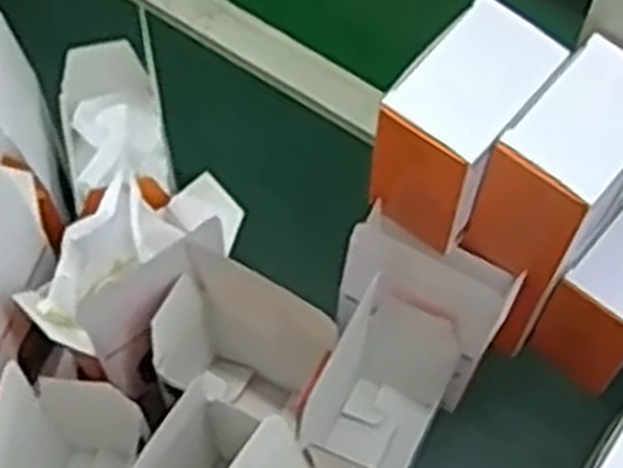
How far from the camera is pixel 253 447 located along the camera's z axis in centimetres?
53.7

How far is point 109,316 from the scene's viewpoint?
1.966 ft

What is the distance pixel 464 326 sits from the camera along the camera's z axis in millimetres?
611

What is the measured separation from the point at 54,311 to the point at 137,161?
118 mm

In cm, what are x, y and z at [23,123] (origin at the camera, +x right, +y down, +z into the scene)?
(-17.8, -6.7, 65.8)

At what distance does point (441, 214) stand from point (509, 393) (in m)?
0.199

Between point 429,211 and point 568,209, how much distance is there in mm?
89

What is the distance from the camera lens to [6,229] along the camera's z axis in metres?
0.616

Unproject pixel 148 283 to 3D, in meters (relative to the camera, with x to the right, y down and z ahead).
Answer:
(-0.092, 0.029, 0.590)

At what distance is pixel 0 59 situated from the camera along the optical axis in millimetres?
650

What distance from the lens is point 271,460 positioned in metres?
0.558

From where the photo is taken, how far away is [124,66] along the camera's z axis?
698mm

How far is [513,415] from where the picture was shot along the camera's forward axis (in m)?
0.748

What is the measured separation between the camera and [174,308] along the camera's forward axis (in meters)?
0.608

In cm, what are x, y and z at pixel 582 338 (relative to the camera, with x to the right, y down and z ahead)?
(18.2, 7.1, 68.5)
